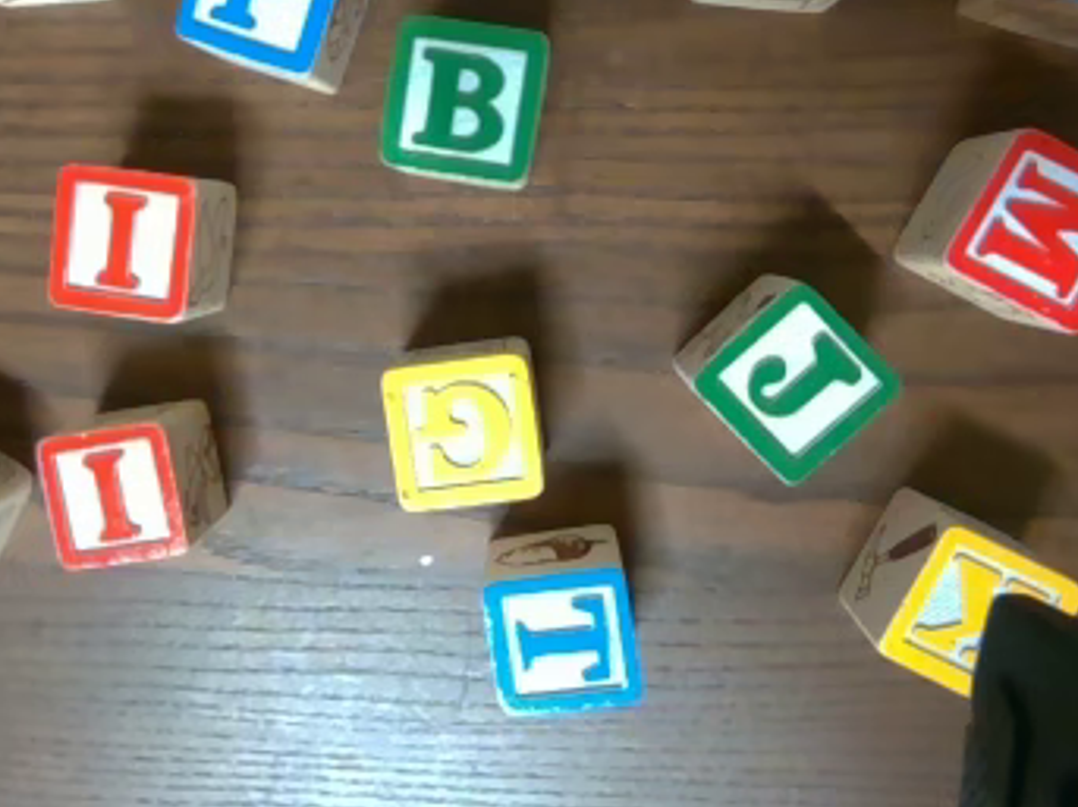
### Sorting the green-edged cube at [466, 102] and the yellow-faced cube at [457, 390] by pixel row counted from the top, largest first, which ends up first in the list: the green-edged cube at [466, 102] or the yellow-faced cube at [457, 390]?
The yellow-faced cube.

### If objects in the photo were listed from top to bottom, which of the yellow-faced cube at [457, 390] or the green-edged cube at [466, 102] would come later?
The yellow-faced cube.

